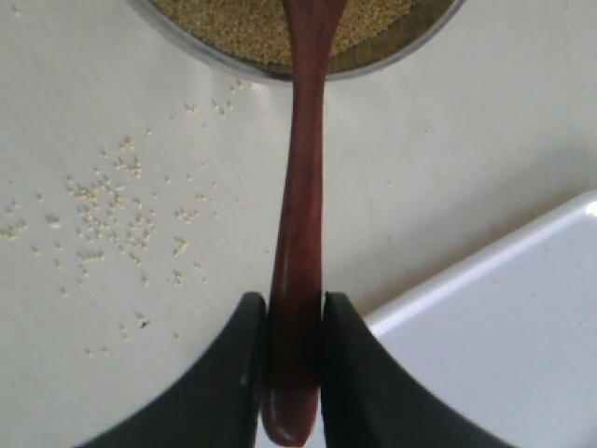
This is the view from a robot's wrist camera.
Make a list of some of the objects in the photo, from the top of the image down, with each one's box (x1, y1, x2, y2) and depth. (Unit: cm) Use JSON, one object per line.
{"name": "metal bowl", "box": [129, 0, 464, 84], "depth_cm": 16.1}
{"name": "white tray", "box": [368, 192, 597, 448], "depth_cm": 27.2}

